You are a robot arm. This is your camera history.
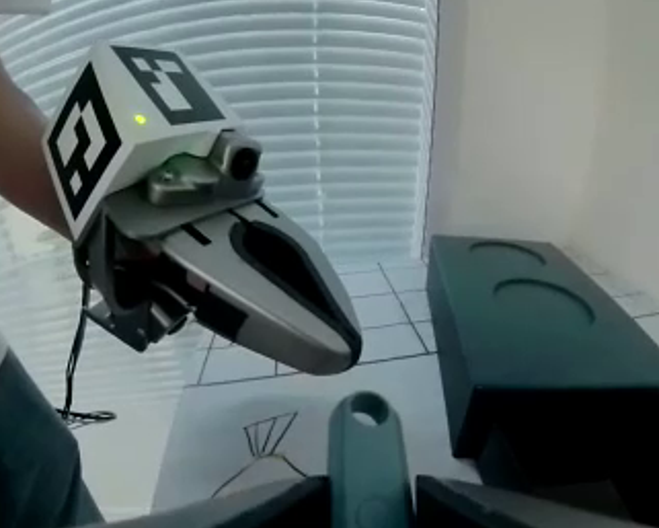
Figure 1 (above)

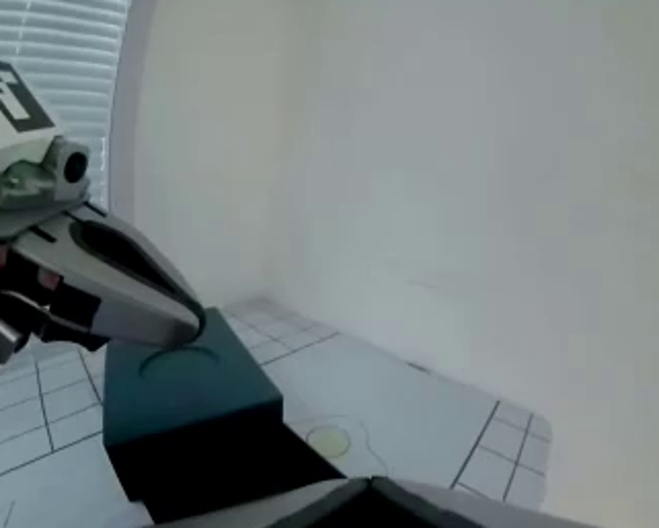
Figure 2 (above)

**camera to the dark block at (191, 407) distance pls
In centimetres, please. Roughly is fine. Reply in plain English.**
The image puts the dark block at (191, 407) at a depth of 23 cm.

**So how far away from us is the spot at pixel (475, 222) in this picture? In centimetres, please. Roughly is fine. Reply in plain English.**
The z-distance from the camera to the spot at pixel (475, 222) is 39 cm.

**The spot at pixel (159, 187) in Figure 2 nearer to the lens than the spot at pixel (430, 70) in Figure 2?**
Nope

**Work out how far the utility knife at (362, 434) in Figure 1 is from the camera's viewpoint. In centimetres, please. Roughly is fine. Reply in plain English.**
The camera is separated from the utility knife at (362, 434) in Figure 1 by 10 cm.

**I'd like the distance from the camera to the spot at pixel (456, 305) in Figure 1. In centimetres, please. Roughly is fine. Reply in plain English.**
The distance between the camera and the spot at pixel (456, 305) in Figure 1 comes out to 21 cm.

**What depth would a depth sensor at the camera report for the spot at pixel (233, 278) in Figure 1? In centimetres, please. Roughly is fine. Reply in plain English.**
The spot at pixel (233, 278) in Figure 1 has a depth from the camera of 14 cm.

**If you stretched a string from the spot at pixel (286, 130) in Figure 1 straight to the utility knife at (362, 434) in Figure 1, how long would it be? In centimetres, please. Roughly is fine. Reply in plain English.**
The utility knife at (362, 434) in Figure 1 lies at a distance from the spot at pixel (286, 130) in Figure 1 of about 40 cm.

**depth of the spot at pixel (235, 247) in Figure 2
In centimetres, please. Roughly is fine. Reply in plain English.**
From where the picture was taken, the spot at pixel (235, 247) in Figure 2 is about 62 cm away.

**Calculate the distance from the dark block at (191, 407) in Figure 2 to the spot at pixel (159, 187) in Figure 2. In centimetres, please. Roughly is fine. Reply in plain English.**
The dark block at (191, 407) in Figure 2 and the spot at pixel (159, 187) in Figure 2 sit about 40 cm from each other.

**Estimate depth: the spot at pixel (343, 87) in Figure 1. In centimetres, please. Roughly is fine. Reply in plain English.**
The camera is separated from the spot at pixel (343, 87) in Figure 1 by 40 cm.

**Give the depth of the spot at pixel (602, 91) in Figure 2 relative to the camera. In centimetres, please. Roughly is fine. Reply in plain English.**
The spot at pixel (602, 91) in Figure 2 lies at roughly 27 cm from the camera.

